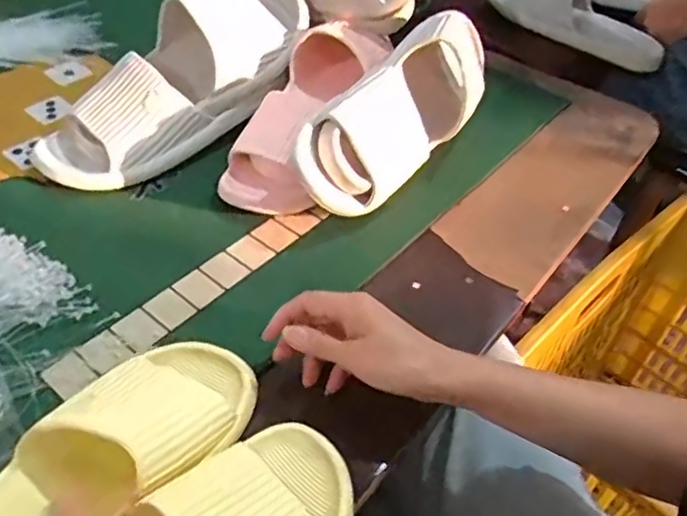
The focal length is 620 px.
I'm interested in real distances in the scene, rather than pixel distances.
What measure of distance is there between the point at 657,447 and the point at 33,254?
51.4 cm

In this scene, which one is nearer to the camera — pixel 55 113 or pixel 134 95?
pixel 134 95

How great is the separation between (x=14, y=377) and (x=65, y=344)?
4.2 cm

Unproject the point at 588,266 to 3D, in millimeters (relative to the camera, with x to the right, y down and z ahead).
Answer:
(512, 18, 1284)

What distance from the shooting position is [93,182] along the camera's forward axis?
0.618 m

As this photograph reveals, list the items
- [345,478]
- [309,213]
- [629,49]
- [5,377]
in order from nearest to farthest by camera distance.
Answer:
[345,478] < [5,377] < [309,213] < [629,49]

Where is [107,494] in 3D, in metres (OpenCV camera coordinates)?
(-0.156, 0.156, 0.410)

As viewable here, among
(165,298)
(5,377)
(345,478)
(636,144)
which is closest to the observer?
(345,478)

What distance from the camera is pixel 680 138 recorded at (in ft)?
2.846

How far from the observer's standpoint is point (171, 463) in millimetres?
377

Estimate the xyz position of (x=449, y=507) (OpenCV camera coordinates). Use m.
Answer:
(0.084, 0.197, 0.485)

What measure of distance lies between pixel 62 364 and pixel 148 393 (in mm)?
111

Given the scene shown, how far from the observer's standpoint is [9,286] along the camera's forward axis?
20.13 inches

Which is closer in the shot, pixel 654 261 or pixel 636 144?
pixel 636 144

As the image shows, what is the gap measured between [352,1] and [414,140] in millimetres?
191

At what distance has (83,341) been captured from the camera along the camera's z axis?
1.617 ft

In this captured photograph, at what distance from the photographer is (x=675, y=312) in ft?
3.173

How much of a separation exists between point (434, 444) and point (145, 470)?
0.234 meters

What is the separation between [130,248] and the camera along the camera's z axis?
0.566 meters

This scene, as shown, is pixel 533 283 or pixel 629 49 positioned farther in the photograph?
pixel 629 49

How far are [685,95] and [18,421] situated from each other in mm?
863

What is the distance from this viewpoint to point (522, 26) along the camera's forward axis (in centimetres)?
88.6

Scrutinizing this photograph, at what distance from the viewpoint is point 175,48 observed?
64.9 centimetres
